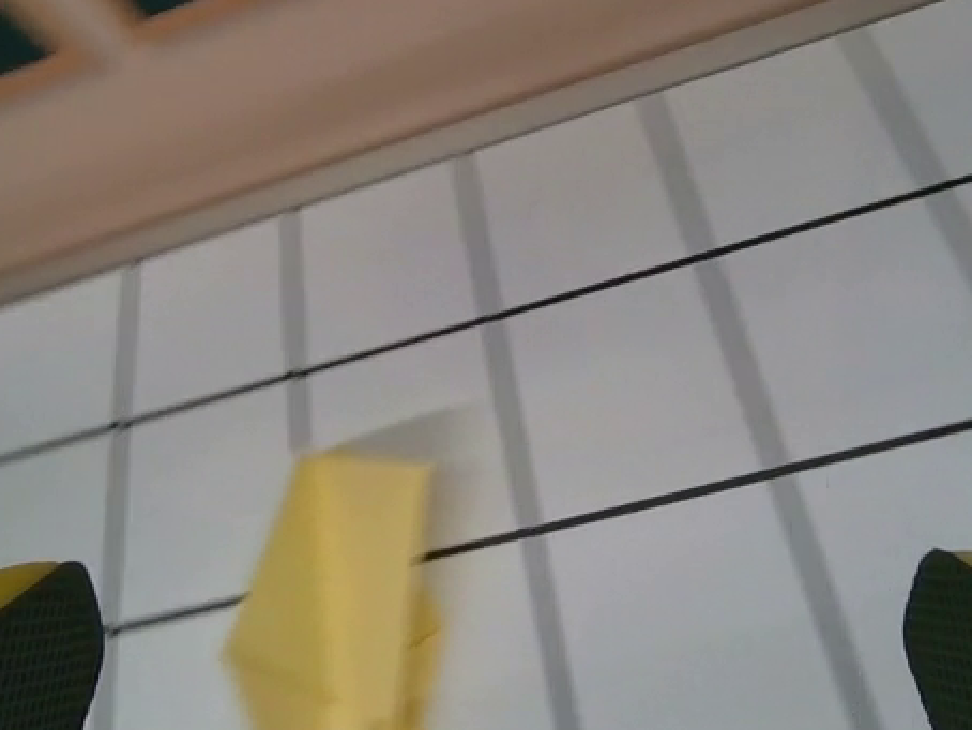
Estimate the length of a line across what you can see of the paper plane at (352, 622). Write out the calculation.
Actual size ≈ 8.3 cm
Opposite edges: (236, 622), (437, 622)
Size in pixels = 437 - 236 = 201 px
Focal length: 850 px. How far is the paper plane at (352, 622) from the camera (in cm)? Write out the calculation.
Distance from the camera = focal length × actual size / size in pixels = 850 × 8.3 / 201 = 35.1 cm
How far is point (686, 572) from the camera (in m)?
0.318
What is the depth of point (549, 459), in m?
0.354
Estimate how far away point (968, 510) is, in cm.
30.0
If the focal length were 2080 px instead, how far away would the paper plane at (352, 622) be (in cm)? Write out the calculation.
Distance from the camera = focal length × actual size / size in pixels = 2080 × 8.3 / 201 = 85.9 cm
